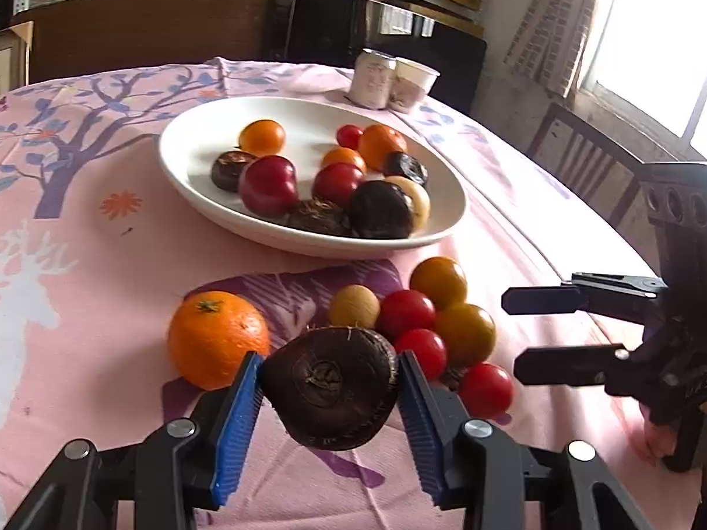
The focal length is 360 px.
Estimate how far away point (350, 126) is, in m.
0.34
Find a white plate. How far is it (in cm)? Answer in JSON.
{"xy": [208, 129], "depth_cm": 29.6}
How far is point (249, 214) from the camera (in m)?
0.23
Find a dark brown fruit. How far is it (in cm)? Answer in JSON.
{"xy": [331, 382], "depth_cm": 10.7}
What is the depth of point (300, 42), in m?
1.02
